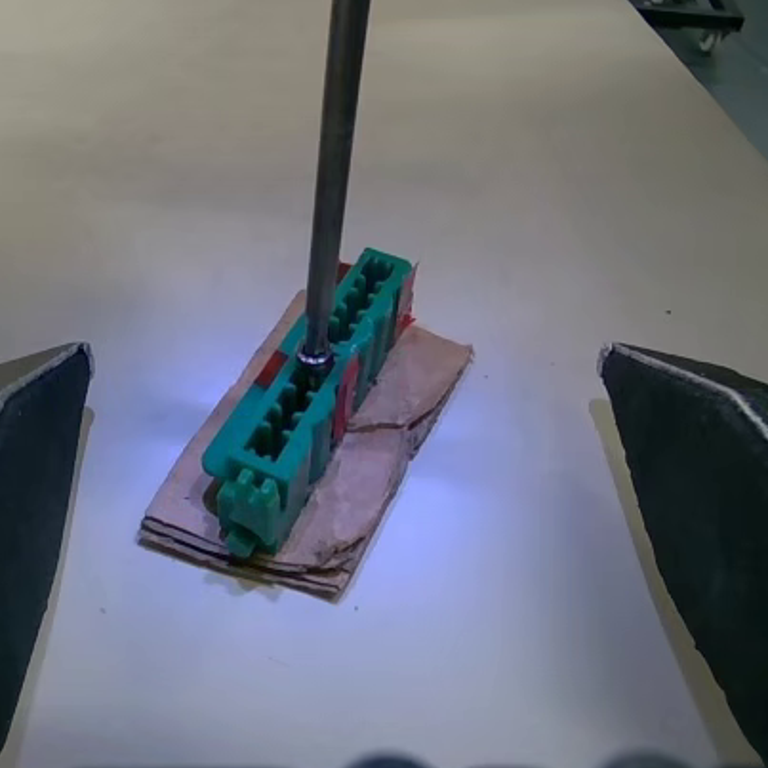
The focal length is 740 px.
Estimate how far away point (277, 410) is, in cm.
9.3
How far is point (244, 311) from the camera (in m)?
0.126
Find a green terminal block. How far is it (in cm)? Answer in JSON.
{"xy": [292, 414], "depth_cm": 9.6}
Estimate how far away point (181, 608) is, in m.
0.090
